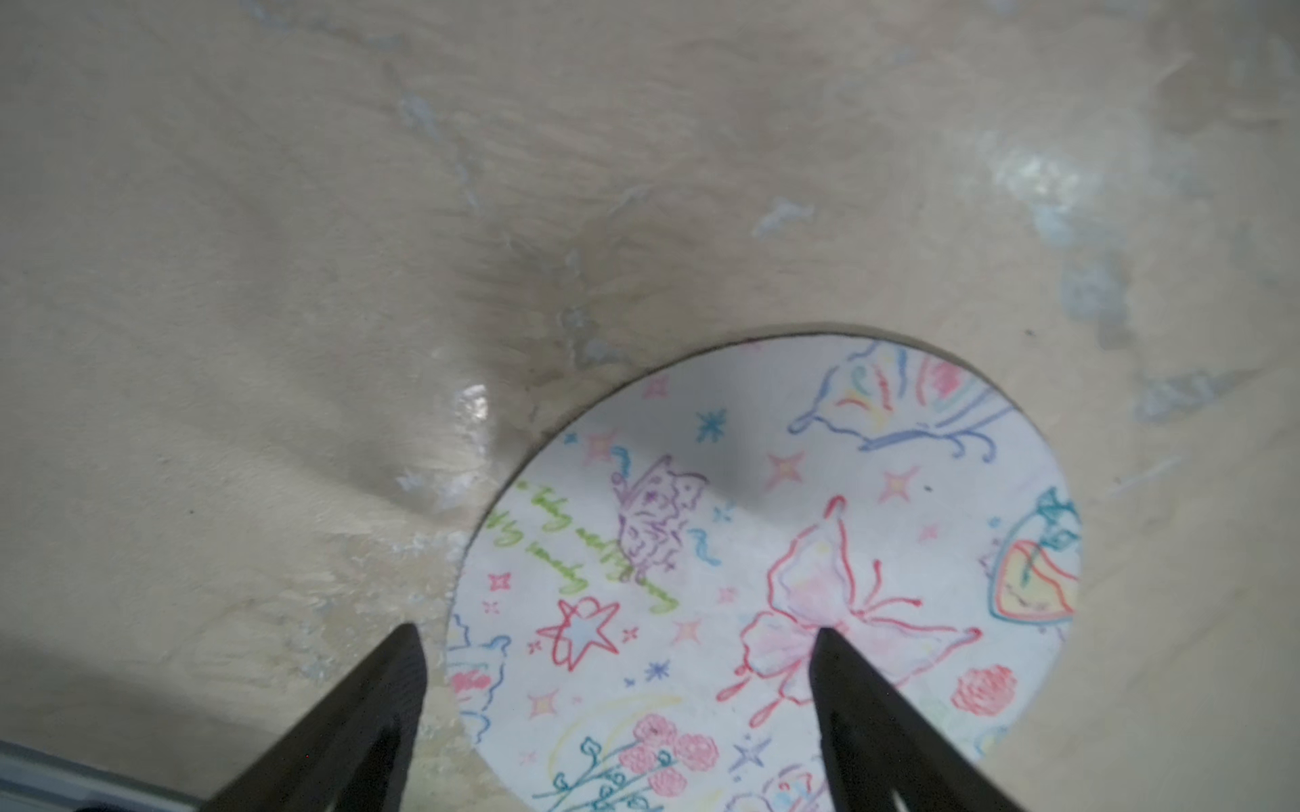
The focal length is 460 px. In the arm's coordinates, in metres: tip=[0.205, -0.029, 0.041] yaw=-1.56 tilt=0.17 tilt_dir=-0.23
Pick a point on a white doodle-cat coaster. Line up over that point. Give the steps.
White doodle-cat coaster: pixel (806, 483)
Going straight down, the gripper lands at: (633, 555)
Error right in the picture: about 0.045 m
Error up in the picture: about 0.021 m
Picture right, in the arm's axes = (cos(yaw), sin(yaw)) = (cos(-1.56), sin(-1.56)) = (0.011, -1.000)
Picture up, in the arm's axes = (-sin(yaw), cos(yaw)) = (1.000, 0.011)
Move = error right * picture right + error up * picture up = 0.045 * (0.011, -1.000) + 0.021 * (1.000, 0.011) = (0.021, -0.045) m
Goal = tip + move = (0.205, -0.029) + (0.021, -0.045) = (0.226, -0.074) m
Length of the move = sqrt(0.021^2 + (-0.045)^2) = 0.050 m
Already lined up (within 0.02 m)? 0.050 >= 0.02, so no
